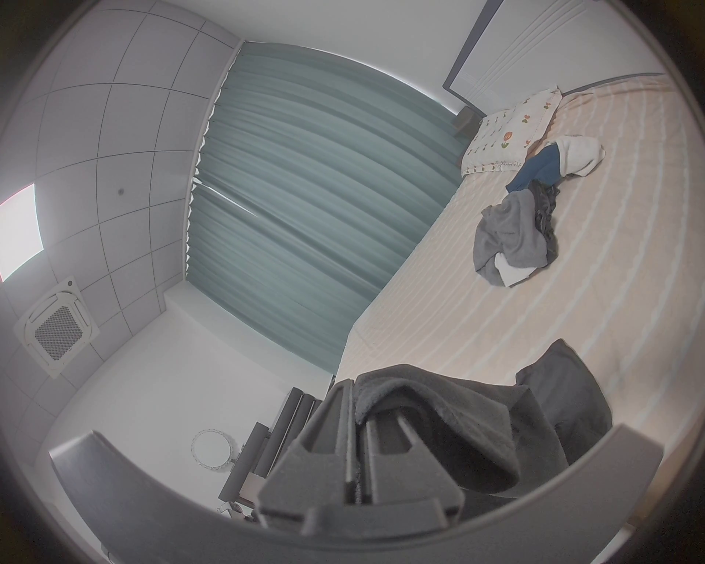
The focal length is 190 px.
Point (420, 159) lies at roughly 1.31 meters from the camera.
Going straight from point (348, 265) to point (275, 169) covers 1.16 meters.
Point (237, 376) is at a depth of 2.25 meters.
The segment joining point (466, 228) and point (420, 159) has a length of 0.94 meters.
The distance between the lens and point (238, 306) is 2.50 meters.
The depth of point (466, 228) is 0.75 meters.
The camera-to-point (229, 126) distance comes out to 1.38 meters.
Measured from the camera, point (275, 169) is 1.54 meters away.
